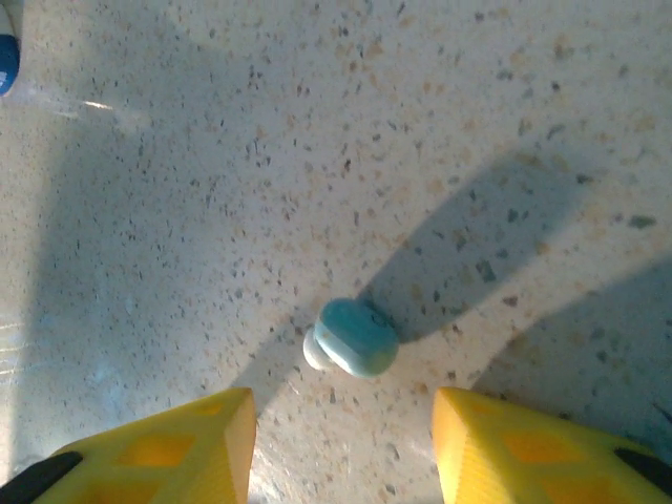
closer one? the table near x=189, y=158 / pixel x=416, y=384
pixel x=416, y=384
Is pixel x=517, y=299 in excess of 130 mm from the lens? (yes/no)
No.
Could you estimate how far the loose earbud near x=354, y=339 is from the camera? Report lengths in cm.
9.4
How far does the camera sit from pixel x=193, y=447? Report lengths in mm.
65
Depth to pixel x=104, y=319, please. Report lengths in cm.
20.9
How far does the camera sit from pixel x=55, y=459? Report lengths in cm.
6.2
